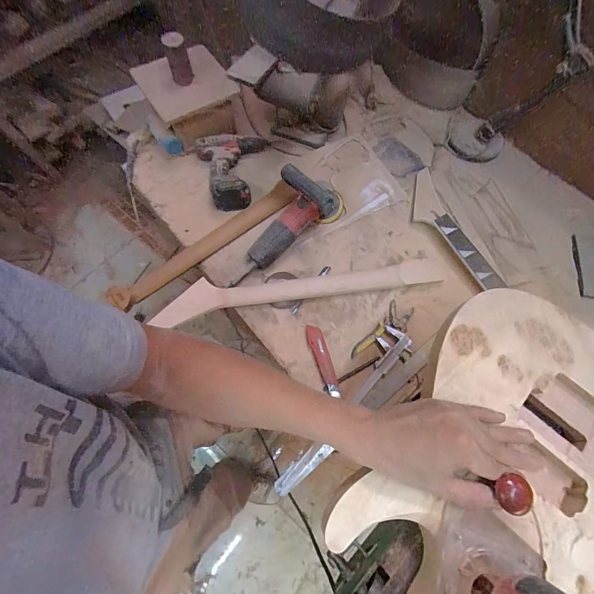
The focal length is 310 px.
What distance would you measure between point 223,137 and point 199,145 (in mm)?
64

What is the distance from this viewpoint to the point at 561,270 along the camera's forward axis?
2.442 feet

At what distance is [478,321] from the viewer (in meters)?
0.370

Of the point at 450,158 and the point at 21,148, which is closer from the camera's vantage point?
the point at 450,158

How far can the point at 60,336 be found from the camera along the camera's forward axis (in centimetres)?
23.4

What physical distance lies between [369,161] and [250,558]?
1.369m

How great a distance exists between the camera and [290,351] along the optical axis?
26.63 inches

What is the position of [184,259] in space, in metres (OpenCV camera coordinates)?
(-0.274, -0.091, 0.761)

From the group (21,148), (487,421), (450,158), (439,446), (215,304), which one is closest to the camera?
(439,446)

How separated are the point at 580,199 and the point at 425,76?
0.522 m

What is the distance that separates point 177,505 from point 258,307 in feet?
1.246

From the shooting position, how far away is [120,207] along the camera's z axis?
5.154 feet

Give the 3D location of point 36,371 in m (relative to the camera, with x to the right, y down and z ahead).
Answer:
(-0.179, 0.051, 0.216)

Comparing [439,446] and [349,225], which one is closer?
[439,446]

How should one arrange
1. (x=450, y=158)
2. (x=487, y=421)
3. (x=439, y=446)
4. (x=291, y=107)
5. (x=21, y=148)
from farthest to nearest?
(x=21, y=148), (x=450, y=158), (x=291, y=107), (x=487, y=421), (x=439, y=446)

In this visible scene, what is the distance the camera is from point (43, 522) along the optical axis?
21.3cm

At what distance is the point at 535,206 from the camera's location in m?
0.809

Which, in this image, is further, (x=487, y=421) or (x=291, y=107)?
(x=291, y=107)

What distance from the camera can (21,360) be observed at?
0.207 meters

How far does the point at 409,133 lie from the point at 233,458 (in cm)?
122.9

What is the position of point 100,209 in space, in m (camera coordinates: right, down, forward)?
(-0.971, -0.431, 1.550)

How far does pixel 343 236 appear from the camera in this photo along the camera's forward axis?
2.533 ft

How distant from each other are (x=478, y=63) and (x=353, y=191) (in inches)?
17.69
